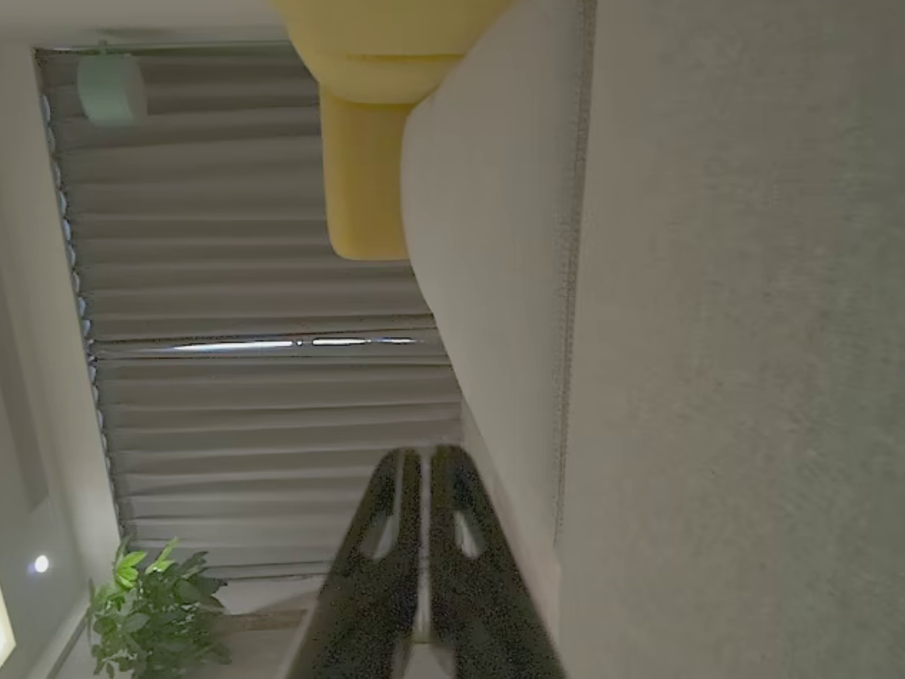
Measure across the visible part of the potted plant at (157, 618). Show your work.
Real size ≈ 73.1 cm
Endpoints: (96, 668), (211, 576)
Size in the image = √((211 - 96)² + (668 - 576)²) = 147 px
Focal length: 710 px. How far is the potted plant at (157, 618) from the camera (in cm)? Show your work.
Distance from the camera = focal length × real size / size in the image = 710 × 73.1 / 147 = 353.1 cm
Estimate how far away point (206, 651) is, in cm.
356.4
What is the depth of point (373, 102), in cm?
232.1
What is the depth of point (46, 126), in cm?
336.2
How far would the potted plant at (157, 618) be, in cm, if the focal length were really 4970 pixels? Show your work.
Distance from the camera = focal length × real size / size in the image = 4970 × 73.1 / 147 = 2471.5 cm
